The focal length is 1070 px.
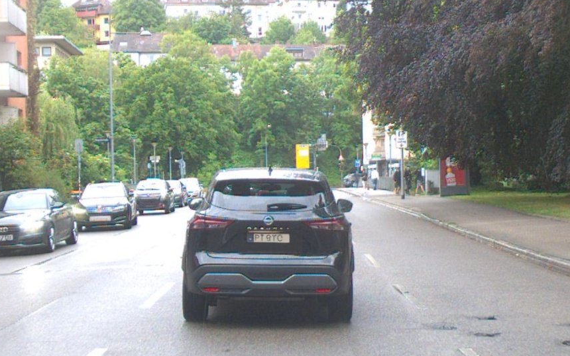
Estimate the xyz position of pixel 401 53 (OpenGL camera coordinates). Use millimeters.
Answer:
(4384, 4474, -39965)

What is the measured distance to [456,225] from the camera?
103 feet

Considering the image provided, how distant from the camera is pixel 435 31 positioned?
129 feet

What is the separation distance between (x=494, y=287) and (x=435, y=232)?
14.5m

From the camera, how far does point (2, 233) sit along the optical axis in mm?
24111

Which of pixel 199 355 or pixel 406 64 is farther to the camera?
pixel 406 64

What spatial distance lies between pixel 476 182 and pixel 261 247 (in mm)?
51386

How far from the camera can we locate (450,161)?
180ft

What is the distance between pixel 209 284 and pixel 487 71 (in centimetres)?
2517

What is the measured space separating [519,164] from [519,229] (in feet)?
74.1

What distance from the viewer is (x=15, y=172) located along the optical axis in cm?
4462

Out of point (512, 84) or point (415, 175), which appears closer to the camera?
point (512, 84)

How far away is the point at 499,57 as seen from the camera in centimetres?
3247

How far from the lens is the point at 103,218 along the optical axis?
113 feet

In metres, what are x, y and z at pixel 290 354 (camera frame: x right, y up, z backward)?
(0.06, -1.53, -9.75)

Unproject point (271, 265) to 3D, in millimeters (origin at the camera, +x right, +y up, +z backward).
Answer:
(-135, -821, -10556)

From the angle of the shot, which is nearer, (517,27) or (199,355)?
(199,355)

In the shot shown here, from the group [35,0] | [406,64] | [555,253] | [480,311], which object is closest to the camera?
[480,311]

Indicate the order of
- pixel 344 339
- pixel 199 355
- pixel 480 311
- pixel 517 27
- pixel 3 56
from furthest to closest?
pixel 3 56 → pixel 517 27 → pixel 480 311 → pixel 344 339 → pixel 199 355

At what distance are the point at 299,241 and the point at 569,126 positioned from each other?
85.0ft

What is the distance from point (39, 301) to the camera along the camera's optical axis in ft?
45.9

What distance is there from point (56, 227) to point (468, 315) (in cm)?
1514

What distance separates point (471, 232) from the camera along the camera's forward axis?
28561mm
